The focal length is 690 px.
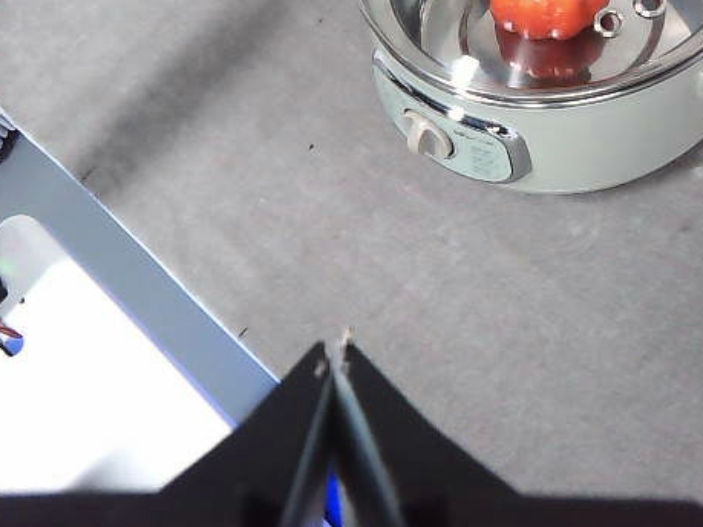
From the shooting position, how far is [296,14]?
1.969ft

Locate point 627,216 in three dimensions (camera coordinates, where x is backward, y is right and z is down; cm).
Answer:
(-47.1, 18.6, -3.2)

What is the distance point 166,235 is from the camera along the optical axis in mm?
563

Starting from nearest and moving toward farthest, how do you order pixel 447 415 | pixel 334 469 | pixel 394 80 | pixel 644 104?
pixel 334 469, pixel 644 104, pixel 394 80, pixel 447 415

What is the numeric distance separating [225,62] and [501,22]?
25.6cm

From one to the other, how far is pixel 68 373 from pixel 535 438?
1.153 feet

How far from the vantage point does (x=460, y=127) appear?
40.2cm

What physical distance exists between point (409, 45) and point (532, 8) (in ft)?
0.305

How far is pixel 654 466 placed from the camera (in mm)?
422

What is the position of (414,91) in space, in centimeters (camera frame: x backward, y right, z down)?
(-41.1, 3.8, -10.4)

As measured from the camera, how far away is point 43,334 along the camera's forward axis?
0.559 metres

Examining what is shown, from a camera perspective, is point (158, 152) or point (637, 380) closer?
point (637, 380)

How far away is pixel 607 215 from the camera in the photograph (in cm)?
47.5

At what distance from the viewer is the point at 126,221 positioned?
57.7cm

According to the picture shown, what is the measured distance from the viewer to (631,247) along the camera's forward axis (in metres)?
0.464

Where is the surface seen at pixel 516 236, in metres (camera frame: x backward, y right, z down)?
(-0.487, 0.116, -0.019)

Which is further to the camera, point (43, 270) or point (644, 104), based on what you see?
point (43, 270)

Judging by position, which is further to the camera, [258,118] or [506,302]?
[258,118]

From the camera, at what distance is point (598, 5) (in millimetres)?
432

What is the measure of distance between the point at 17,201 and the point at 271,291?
125.1 centimetres

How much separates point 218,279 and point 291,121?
0.473 feet

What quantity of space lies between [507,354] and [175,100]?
361mm

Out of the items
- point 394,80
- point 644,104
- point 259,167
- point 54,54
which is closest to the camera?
point 644,104
